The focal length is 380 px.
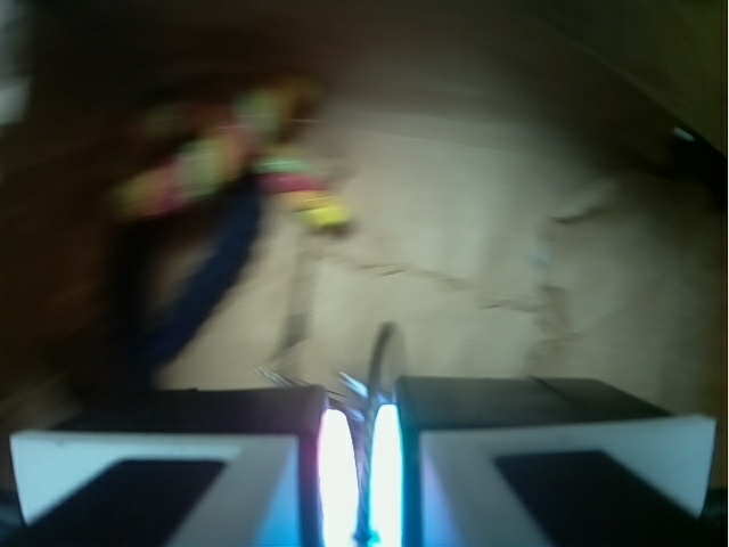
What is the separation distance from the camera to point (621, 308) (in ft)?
0.499

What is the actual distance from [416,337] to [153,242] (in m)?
0.130

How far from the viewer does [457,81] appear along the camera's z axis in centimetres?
15.8

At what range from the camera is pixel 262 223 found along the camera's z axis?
16.8 centimetres

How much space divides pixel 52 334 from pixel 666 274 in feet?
0.849

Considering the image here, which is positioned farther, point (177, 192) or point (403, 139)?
point (403, 139)

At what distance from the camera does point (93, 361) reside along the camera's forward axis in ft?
0.531

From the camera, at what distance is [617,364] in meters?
0.151

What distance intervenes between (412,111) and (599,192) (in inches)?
3.51

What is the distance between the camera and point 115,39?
0.413ft

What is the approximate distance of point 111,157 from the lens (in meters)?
0.152

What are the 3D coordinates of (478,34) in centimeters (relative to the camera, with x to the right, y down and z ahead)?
(5.1, -9.5, 13.9)

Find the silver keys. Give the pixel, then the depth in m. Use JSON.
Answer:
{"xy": [355, 385], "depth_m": 0.162}

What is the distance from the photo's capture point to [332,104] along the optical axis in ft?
0.561

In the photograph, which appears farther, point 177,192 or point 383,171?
point 383,171

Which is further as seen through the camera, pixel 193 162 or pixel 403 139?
pixel 403 139

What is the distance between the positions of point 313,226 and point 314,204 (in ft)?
0.051

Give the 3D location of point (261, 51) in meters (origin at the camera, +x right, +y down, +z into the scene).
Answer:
(-0.036, -0.098, 0.157)
